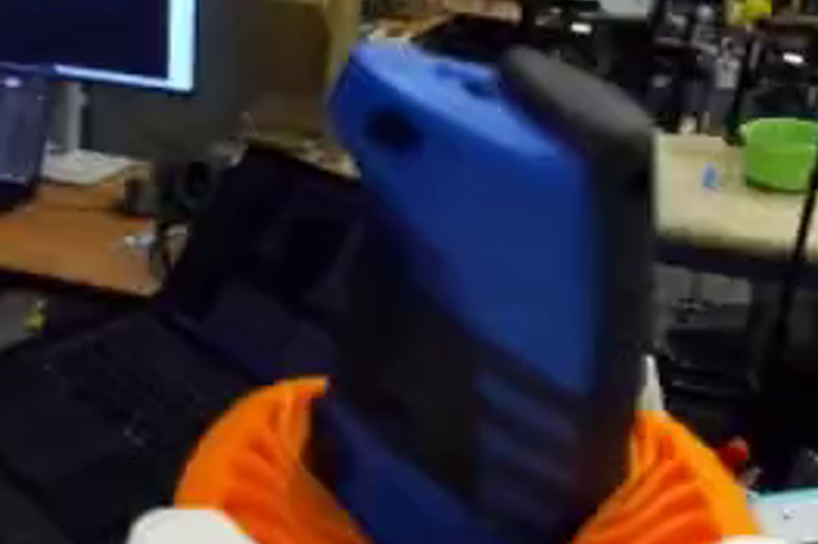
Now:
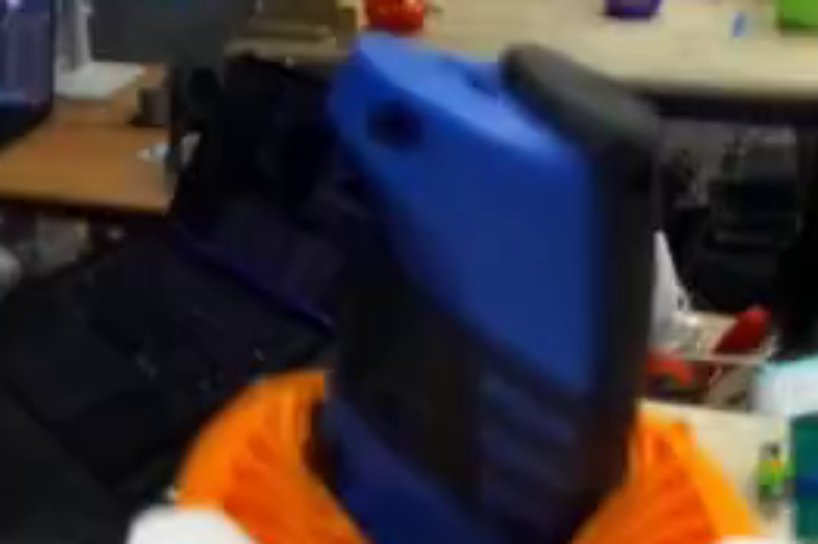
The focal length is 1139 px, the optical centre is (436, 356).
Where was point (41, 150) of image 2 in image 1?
[23, 227]
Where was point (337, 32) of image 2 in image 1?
[323, 148]
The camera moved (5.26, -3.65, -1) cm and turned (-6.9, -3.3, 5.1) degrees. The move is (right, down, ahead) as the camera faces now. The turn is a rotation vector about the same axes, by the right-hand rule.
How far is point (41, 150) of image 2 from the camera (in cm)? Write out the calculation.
Match in image 1: (23, 227)
Lens distortion: small
Corrected for the turn = (23, 227) rotated by (6.9, 3.3, -5.1) degrees = (73, 124)
Disparity in x = 73 - 41 = 32 px
Pixels from centre = 73 - 436 = -363 px
Depth = (focal length · move right - pixels from centre · move ahead) / disparity = (1139 · 5.26 - (-363) · (-1)) / 32 = (5991.14 - 363) / 32 = 5628.14 / 32 = 175.9 cm
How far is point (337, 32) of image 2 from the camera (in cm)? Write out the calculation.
Match in image 1: (323, 148)
Lens distortion: small
Corrected for the turn = (323, 148) rotated by (6.9, 3.3, -5.1) degrees = (362, 12)
Disparity in x = 362 - 337 = 25 px
Pixels from centre = 362 - 436 = -74 px
Depth = (focal length · move right - pixels from centre · move ahead) / disparity = (1139 · 5.26 - (-74) · (-1)) / 25 = (5991.14 - 74) / 25 = 5917.14 / 25 = 236.7 cm
